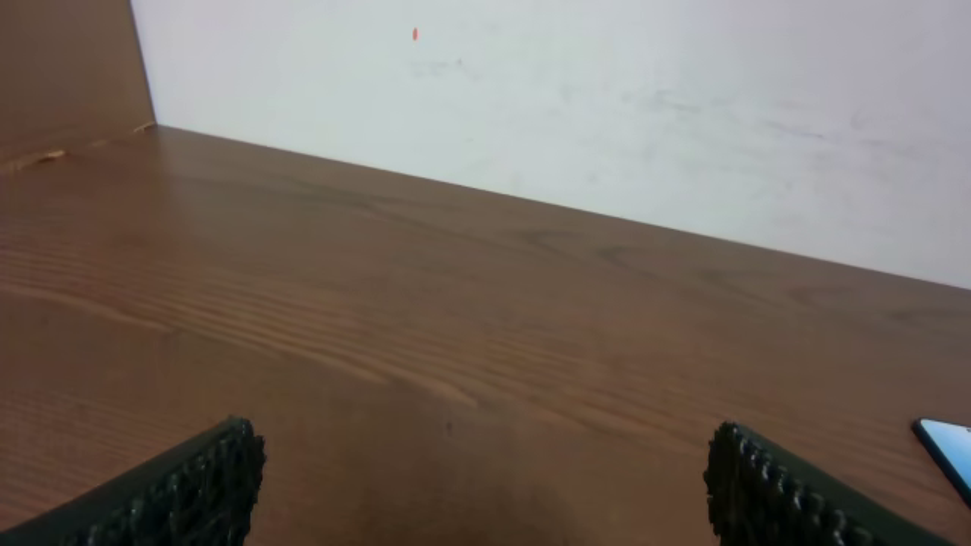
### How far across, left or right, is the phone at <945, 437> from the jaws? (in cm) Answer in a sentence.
The side offset from the fingertips to the phone at <945, 437> works out to 32.5 centimetres to the right.

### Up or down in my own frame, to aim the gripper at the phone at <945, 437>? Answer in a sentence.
In the gripper's own frame, the vertical direction toward the phone at <945, 437> is down.

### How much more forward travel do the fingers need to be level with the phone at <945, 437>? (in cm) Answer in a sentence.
The phone at <945, 437> lies ahead of the gripper tips, along the gripper axis, by 19.1 centimetres.

